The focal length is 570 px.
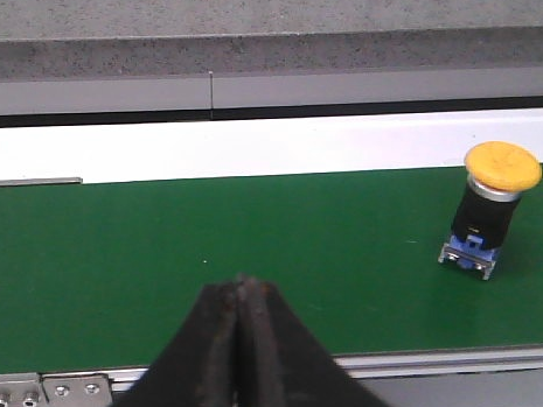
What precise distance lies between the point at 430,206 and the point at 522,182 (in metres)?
0.091

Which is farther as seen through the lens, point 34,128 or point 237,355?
point 34,128

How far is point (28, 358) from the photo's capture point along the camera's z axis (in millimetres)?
301

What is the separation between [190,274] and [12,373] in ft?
0.363

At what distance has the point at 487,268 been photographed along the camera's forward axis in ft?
1.148

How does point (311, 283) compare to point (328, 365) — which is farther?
point (311, 283)

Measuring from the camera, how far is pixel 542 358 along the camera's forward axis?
0.329 meters

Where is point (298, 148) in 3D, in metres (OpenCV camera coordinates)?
(0.026, -0.053, 0.551)

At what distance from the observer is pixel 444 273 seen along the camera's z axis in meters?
0.356

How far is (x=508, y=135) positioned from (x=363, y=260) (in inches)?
11.48

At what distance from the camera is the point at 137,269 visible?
0.348m

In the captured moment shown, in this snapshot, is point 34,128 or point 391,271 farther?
point 34,128

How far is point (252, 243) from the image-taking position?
368 mm

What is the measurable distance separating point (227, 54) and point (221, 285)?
1.454 ft

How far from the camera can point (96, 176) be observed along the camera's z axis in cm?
51.0

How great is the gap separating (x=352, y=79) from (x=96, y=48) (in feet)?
0.805

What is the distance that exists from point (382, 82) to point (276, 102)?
0.106 metres

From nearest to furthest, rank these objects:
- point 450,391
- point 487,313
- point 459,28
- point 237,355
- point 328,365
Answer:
1. point 328,365
2. point 237,355
3. point 487,313
4. point 450,391
5. point 459,28

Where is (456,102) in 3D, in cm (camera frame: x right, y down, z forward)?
(18.9, -10.5, 60.3)

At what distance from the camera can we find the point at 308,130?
1.884 ft

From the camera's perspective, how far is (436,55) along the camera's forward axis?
1.813 feet

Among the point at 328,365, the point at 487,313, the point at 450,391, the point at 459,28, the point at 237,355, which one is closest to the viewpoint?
the point at 328,365

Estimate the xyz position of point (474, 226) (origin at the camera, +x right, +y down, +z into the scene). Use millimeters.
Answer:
(115, 13, 335)
